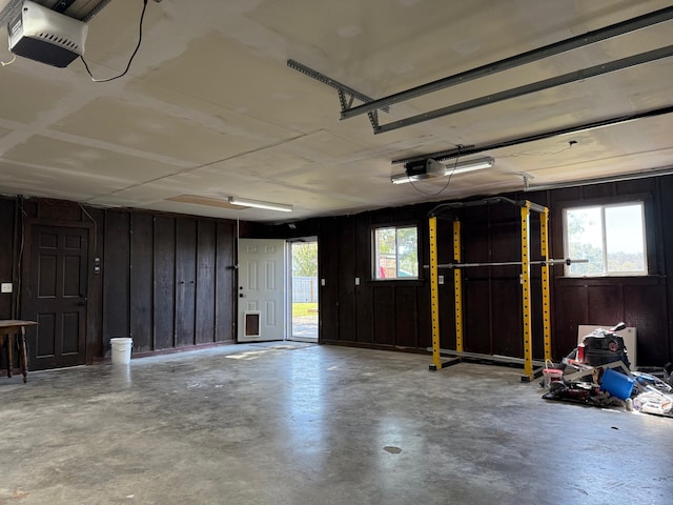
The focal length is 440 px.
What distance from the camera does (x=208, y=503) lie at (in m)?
2.56

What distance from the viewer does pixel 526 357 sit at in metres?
5.59

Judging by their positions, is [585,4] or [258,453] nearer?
[585,4]

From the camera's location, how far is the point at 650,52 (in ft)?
8.09

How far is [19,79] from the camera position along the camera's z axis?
2.87 metres

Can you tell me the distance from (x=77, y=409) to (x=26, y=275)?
3040mm

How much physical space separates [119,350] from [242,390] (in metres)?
3.01

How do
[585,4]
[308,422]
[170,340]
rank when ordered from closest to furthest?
[585,4], [308,422], [170,340]

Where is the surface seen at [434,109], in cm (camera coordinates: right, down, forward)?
(78, -113, 348)

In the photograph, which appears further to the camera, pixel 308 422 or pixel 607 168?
pixel 607 168

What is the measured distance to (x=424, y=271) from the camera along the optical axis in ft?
25.1

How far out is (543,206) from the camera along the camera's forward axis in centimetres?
630

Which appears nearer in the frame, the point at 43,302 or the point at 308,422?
the point at 308,422

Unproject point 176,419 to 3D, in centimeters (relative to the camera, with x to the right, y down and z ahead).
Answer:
(-152, 158, 416)

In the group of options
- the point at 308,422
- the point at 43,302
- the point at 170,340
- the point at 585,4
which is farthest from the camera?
the point at 170,340

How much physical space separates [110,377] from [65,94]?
14.2 feet

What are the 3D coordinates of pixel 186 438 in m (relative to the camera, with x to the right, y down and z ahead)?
(-1.24, 1.54, 3.64)

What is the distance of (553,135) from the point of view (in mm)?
4055

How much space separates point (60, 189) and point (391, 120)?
16.5 feet

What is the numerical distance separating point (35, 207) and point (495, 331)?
7.32 m

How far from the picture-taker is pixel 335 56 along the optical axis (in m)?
2.62

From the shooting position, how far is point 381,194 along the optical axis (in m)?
6.86

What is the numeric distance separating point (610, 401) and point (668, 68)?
3.20 m
